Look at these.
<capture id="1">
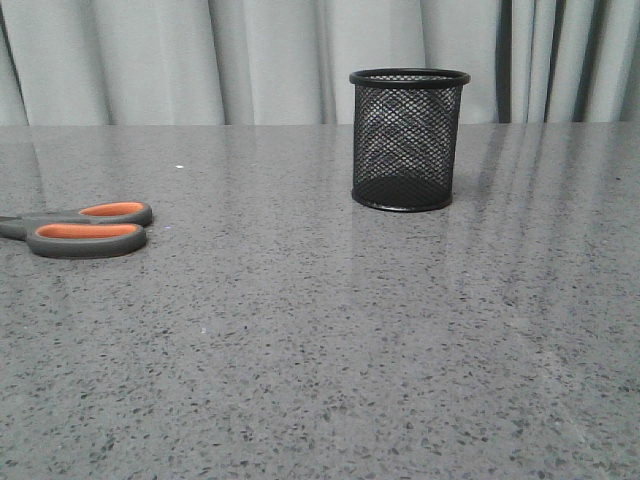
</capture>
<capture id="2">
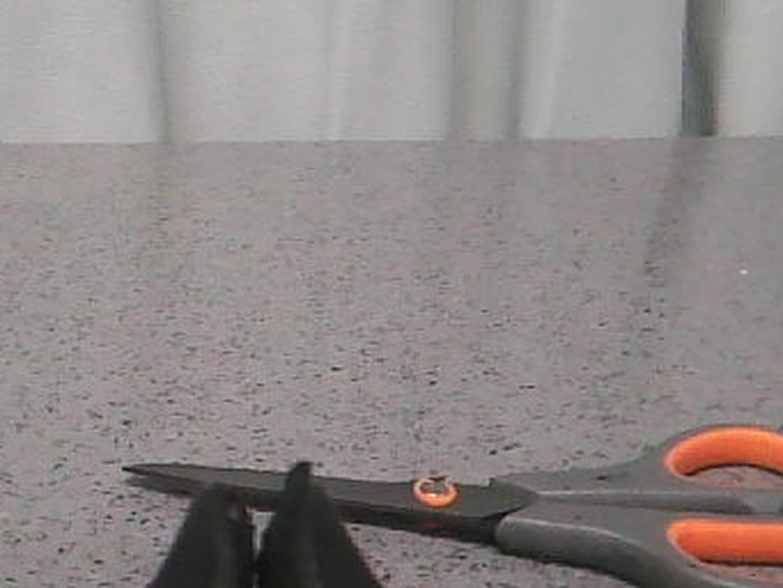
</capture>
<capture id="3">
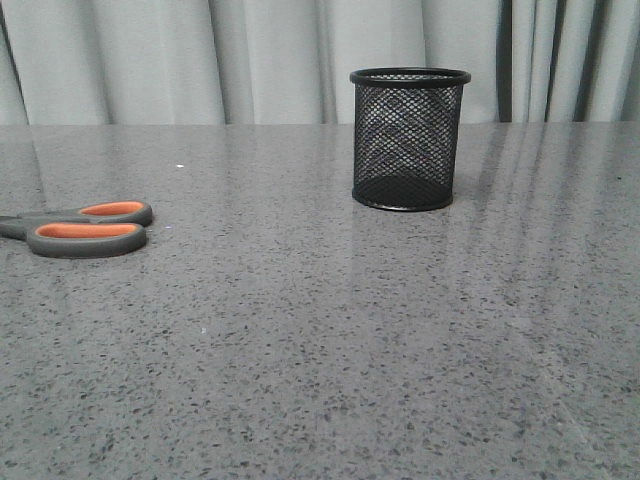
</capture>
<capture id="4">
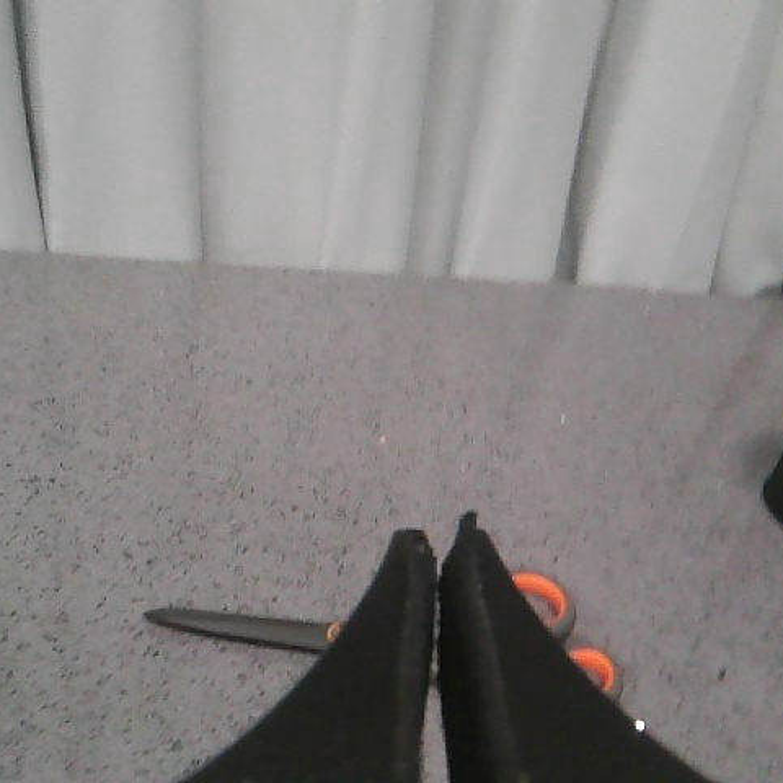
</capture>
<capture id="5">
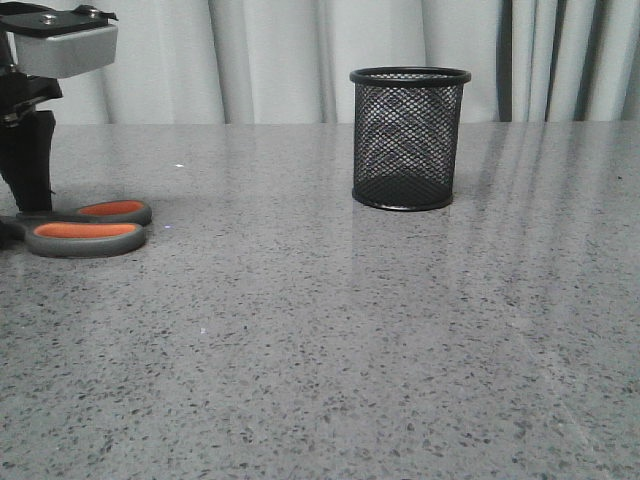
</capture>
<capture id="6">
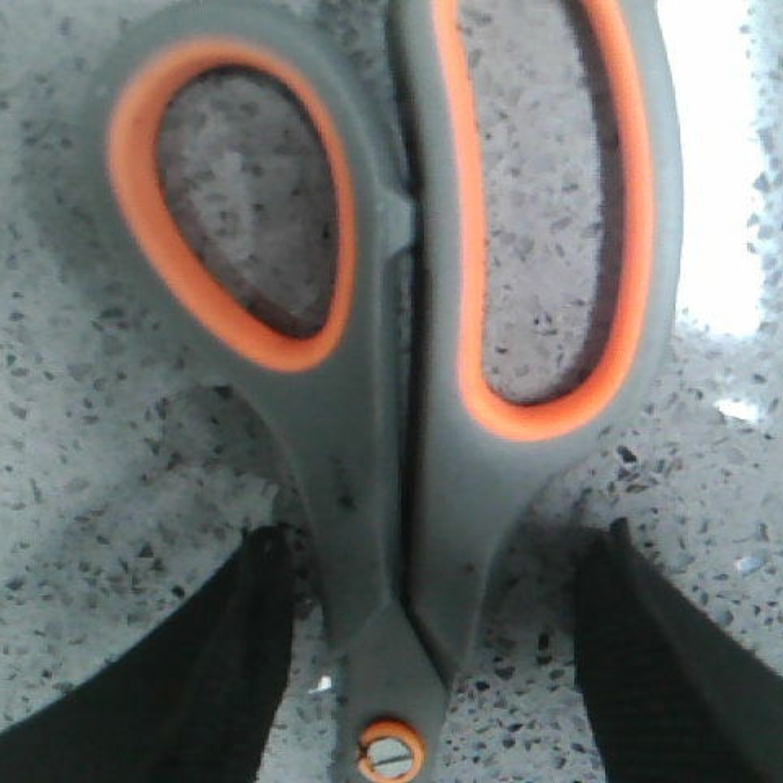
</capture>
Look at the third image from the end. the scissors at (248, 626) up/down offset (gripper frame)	Down 6.0 in.
